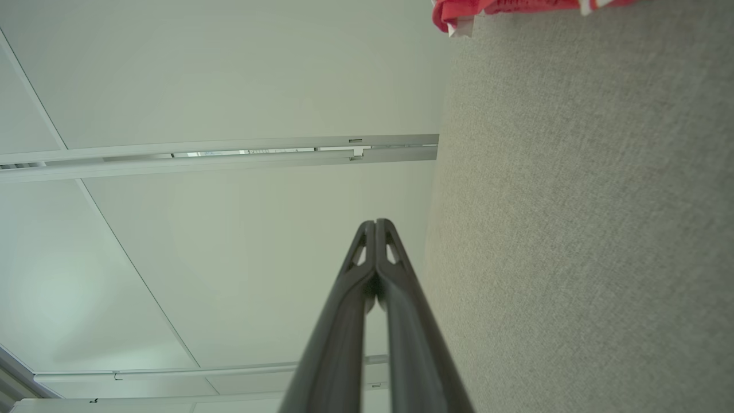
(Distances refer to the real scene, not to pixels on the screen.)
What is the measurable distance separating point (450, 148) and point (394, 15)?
1.395ft

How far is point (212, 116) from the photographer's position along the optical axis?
68.0 cm

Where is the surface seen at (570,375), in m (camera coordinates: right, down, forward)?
(0.127, 0.106, 0.172)

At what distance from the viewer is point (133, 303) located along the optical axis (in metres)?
0.901

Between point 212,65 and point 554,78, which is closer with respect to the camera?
point 554,78

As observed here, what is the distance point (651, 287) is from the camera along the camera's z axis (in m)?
0.123

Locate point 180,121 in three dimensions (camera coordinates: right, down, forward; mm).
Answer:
(-456, -205, 679)

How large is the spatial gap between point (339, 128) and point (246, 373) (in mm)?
1078

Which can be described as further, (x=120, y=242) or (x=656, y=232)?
(x=120, y=242)

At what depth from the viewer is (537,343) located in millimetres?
200

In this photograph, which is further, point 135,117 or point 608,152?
point 135,117

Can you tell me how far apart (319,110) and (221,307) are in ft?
2.432

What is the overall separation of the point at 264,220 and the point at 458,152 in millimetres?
637

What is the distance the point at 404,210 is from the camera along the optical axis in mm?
856

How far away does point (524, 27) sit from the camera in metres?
0.199

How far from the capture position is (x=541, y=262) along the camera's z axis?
0.193 metres

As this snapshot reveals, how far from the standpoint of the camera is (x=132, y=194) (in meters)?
0.736

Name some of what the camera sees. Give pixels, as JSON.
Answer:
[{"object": "garment", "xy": [493, 9]}]
